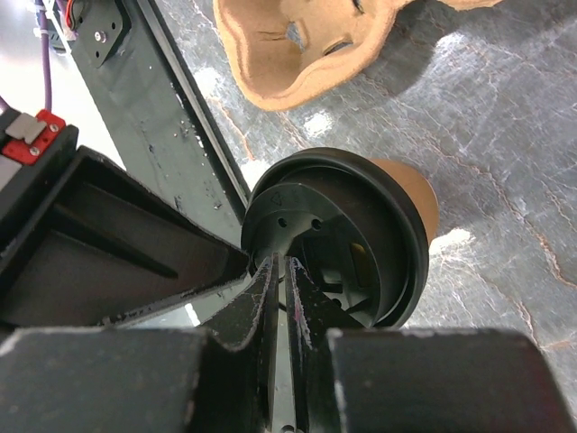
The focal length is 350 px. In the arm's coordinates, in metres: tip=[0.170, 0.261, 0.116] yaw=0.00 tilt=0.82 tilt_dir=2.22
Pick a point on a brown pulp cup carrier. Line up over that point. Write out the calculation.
Brown pulp cup carrier: at (279, 76)
Going straight down, the gripper lands at: (284, 265)
Offset right in the image: about -0.055 m
Offset up in the image: about 0.090 m
Image right, in the arm's axes = (cos(yaw), sin(yaw)) = (cos(0.00), sin(0.00)) = (1.000, 0.000)
Image up, in the arm's axes = (-sin(yaw), cos(yaw)) = (0.000, 1.000)
Move = offset right * image right + offset up * image up = -0.055 * (1.000, 0.000) + 0.090 * (0.000, 1.000) = (-0.055, 0.090) m
Target = tip + move = (0.170, 0.261) + (-0.055, 0.090) = (0.115, 0.351) m
Distance to move = sqrt((-0.055)^2 + 0.090^2) = 0.105 m
Lined up before the move (within 0.02 m)? 0.105 >= 0.02, so no
